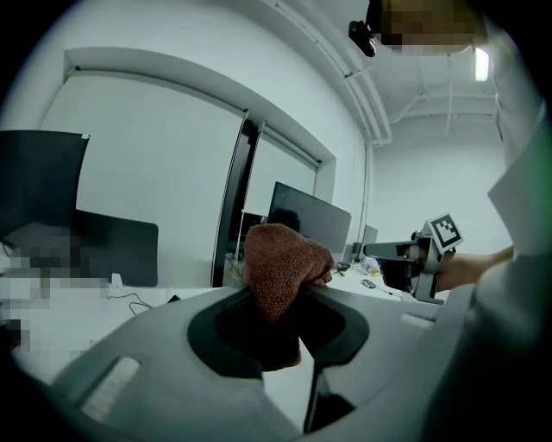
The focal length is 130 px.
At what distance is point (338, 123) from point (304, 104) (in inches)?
24.43

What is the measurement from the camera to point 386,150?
178.5 cm

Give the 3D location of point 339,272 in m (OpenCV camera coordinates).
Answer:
(0.512, 0.429, 0.935)

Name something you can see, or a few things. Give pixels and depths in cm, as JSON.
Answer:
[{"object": "rust-brown cloth", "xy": [278, 263], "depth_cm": 9.4}]

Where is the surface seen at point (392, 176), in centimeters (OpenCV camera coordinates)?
(199.9, -72.1, 170.8)

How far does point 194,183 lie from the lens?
1.922 feet

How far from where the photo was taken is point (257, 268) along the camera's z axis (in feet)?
0.313

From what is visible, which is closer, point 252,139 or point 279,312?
point 279,312

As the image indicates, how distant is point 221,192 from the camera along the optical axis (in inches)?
26.74

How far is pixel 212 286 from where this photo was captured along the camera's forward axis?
0.696 meters

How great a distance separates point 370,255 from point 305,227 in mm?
301

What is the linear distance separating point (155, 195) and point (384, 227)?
266.0cm

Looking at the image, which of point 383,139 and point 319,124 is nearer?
point 319,124

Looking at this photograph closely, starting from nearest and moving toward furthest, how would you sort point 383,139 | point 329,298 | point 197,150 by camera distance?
point 329,298
point 197,150
point 383,139

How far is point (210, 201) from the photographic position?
0.647m

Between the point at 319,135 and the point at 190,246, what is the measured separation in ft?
3.935

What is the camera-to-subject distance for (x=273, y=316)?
0.273ft

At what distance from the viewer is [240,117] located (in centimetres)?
68.1
